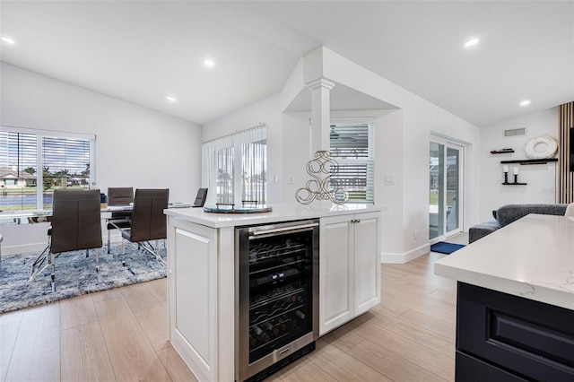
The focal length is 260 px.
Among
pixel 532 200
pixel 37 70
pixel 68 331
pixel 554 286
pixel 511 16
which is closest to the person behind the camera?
pixel 554 286

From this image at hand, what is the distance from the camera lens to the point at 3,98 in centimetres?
405

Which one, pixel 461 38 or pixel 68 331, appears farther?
pixel 461 38

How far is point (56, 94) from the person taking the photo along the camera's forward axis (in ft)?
14.7

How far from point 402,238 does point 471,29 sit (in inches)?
97.9

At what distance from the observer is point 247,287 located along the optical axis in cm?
134

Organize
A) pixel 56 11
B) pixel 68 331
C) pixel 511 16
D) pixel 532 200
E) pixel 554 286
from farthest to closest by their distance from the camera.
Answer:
pixel 532 200 → pixel 56 11 → pixel 511 16 → pixel 68 331 → pixel 554 286

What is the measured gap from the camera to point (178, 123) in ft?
19.6

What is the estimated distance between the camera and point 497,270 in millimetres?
585

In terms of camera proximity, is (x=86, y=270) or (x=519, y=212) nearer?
(x=519, y=212)

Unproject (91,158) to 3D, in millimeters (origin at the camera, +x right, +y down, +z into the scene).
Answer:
(-3652, -613, 4863)

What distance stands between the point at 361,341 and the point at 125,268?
2956 millimetres

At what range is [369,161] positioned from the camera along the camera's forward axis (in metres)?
3.82

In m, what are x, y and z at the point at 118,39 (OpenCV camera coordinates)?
(-2.02, -1.83, 3.12)

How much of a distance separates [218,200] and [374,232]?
422 cm

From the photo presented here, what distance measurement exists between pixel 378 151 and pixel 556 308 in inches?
132

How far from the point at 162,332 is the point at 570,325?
7.10ft

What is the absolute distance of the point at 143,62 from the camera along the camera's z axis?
3604 mm

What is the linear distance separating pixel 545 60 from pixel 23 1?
19.2 feet

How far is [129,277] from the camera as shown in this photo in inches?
117

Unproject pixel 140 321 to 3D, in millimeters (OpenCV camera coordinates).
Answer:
(-1158, 1030, 2051)

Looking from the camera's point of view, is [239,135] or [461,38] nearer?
[461,38]

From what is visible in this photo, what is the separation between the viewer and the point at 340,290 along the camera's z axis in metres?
1.80
